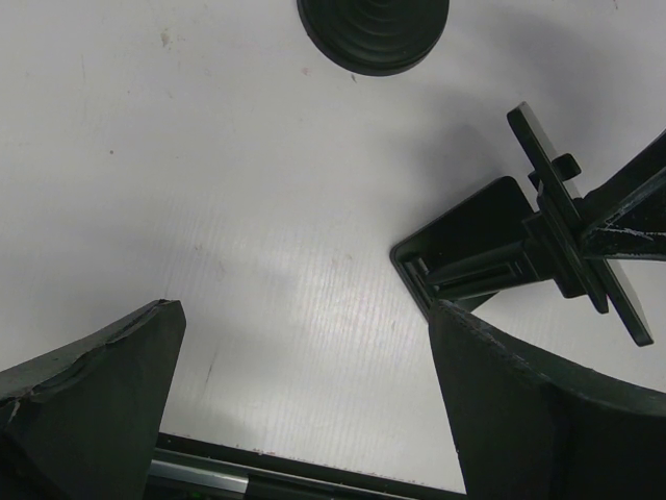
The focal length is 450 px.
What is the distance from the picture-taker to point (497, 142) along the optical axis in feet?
1.15

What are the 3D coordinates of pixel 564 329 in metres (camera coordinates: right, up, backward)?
(0.177, -0.061, -0.353)

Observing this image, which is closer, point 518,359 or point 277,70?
point 518,359

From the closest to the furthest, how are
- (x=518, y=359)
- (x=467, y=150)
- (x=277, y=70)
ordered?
(x=518, y=359), (x=277, y=70), (x=467, y=150)

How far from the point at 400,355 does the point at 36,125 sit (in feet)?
0.94

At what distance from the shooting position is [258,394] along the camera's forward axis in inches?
11.82

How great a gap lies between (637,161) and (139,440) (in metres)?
0.23

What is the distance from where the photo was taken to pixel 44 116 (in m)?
0.28

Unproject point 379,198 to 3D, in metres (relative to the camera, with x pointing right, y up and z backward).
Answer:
(0.032, 0.037, -0.326)

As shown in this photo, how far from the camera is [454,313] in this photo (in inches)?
5.06

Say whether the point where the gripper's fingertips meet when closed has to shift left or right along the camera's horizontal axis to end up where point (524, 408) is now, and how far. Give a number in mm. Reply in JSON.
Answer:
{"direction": "right", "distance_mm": 46}

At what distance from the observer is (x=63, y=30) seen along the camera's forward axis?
28.5 centimetres

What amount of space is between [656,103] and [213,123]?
0.36 metres

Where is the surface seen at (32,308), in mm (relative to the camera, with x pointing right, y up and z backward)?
(-190, -37, -272)

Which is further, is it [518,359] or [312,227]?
[312,227]

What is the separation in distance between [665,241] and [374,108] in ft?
0.65

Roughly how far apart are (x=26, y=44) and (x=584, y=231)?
0.34 m

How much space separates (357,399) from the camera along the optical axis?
0.32 m

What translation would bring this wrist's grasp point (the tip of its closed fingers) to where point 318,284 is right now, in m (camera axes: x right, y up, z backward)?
(0.000, -0.004, -0.164)

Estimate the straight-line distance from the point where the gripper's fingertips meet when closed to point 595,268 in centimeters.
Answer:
14.6

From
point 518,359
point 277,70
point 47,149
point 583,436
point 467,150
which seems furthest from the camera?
point 467,150

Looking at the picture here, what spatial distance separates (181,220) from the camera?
0.29 m

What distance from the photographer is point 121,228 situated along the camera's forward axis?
287 mm

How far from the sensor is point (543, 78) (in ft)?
1.18

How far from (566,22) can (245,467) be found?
1.356ft

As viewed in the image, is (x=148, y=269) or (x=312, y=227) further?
(x=312, y=227)

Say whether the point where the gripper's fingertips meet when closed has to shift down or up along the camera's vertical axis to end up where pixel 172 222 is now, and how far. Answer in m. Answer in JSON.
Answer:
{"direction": "up", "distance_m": 0.038}
